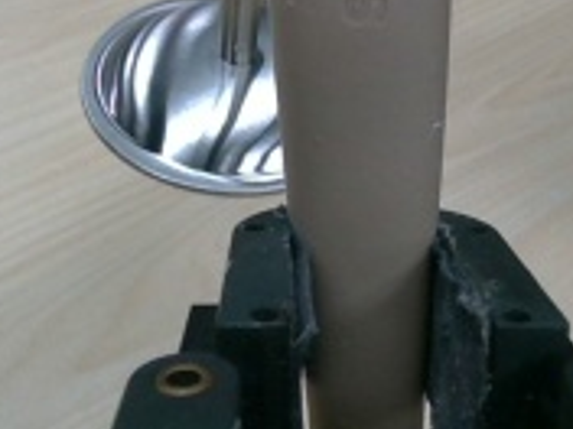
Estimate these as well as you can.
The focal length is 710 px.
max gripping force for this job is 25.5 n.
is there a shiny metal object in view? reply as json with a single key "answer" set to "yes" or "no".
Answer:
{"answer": "yes"}
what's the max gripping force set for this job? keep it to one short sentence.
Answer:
the max gripping force is 25.5 n.
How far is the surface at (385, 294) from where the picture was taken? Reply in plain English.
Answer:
3.6 inches.
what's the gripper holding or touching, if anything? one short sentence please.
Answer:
it's holding a smooth, brownish-grey bar that looks like a handle.
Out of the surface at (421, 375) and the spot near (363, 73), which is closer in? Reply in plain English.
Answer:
Looks like the spot near (363, 73).
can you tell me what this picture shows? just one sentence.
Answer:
a dark gripper holds a brownish-grey bar, with a round, shiny metal piece behind it, above a light wood-grain surface.
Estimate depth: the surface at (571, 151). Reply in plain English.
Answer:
Estimated at 14.5 inches.
